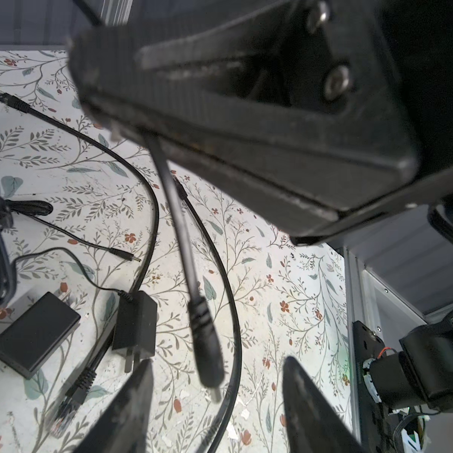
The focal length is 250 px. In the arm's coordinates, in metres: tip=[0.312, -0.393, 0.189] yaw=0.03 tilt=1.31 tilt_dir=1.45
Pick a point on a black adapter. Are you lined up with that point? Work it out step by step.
Black adapter: pixel (26, 343)
Going straight down, the gripper lands at: (108, 446)
Offset right in the picture ≈ -0.080 m
Offset up in the picture ≈ 0.047 m
Picture right, in the arm's axes = (cos(yaw), sin(yaw)) = (cos(0.03), sin(0.03)) = (1.000, 0.030)
Picture up, in the arm's axes = (-sin(yaw), cos(yaw)) = (-0.030, 1.000)
Move = offset right * picture right + offset up * picture up = -0.080 * (1.000, 0.030) + 0.047 * (-0.030, 1.000) = (-0.081, 0.045) m
New position = tip + move = (0.312, -0.393) + (-0.081, 0.045) = (0.231, -0.348) m
Length of the move = sqrt((-0.081)^2 + 0.045^2) = 0.093 m
Lined up (within 0.02 m)? 0.093 >= 0.02, so no
